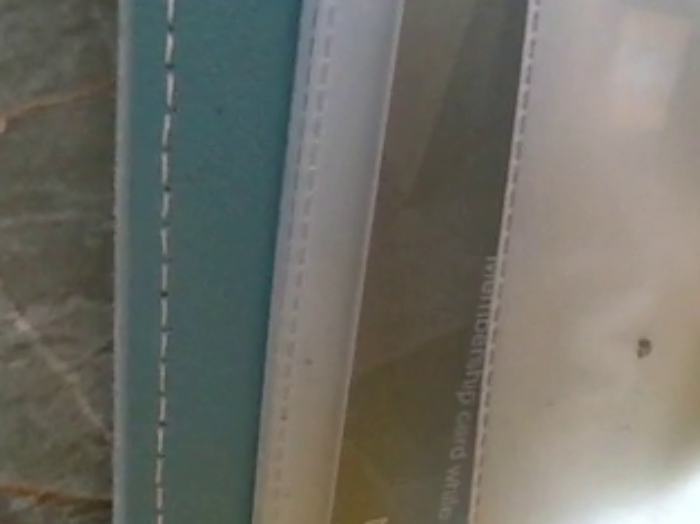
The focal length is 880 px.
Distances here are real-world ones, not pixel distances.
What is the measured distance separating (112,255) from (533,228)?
0.038 m

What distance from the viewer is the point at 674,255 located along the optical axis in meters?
0.091

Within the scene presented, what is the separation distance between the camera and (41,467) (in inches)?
3.14

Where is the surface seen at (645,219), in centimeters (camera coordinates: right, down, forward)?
(3.0, -0.4, 8.7)

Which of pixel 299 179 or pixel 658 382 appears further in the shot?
pixel 658 382

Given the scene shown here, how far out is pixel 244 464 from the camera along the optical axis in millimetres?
81

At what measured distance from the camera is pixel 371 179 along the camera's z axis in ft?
0.244

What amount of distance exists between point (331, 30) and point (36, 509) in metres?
0.050

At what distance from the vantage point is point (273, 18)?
70 millimetres

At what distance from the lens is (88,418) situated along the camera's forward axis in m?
0.080

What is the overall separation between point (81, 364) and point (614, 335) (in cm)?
5.3

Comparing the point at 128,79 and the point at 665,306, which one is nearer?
the point at 128,79

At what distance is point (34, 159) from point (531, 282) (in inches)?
1.77

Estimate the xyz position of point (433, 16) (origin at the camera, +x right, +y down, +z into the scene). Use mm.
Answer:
(7, -20, 71)

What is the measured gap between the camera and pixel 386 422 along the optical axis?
83 millimetres

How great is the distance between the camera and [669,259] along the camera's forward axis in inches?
3.56

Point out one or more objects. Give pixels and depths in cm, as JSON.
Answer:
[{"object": "grey credit card", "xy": [440, 206], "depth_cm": 7.7}, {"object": "card holder", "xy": [217, 206], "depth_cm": 7.3}]
